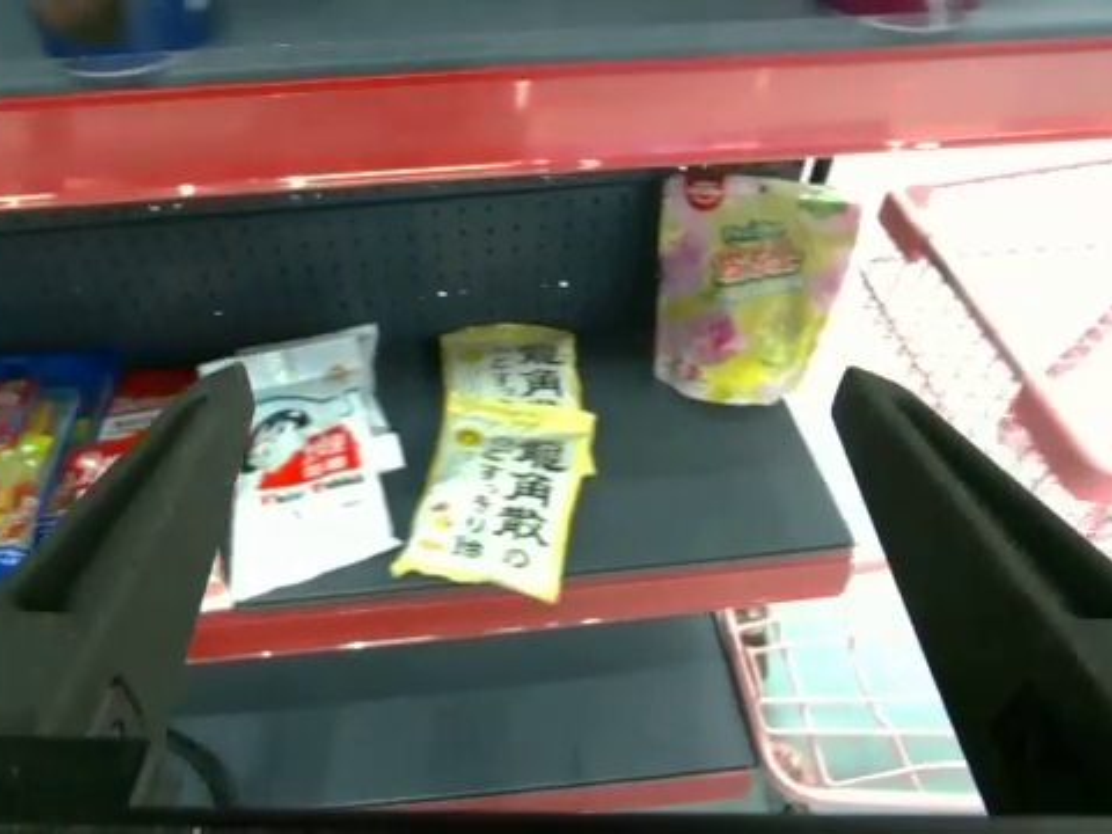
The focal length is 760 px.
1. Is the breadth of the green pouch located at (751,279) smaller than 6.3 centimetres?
No
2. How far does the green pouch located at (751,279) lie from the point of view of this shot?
About 0.669 metres
